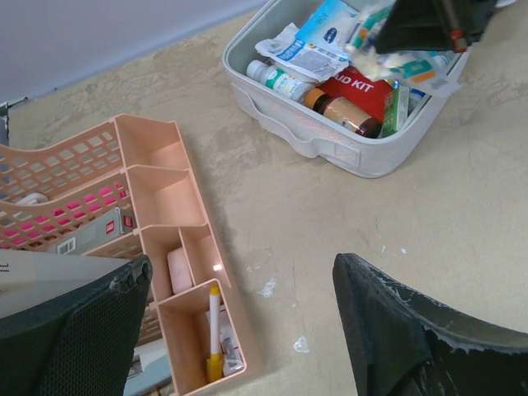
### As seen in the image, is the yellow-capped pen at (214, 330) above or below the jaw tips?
Below

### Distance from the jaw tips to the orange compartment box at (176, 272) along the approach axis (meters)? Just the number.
0.116

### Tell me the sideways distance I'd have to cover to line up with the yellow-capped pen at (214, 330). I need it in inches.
left: 1.7

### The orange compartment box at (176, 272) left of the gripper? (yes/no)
Yes

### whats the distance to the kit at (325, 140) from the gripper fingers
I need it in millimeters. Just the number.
278

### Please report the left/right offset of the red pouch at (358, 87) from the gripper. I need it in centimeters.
right: 12.7

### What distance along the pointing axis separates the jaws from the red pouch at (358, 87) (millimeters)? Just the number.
343

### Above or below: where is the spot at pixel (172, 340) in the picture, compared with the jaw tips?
Below

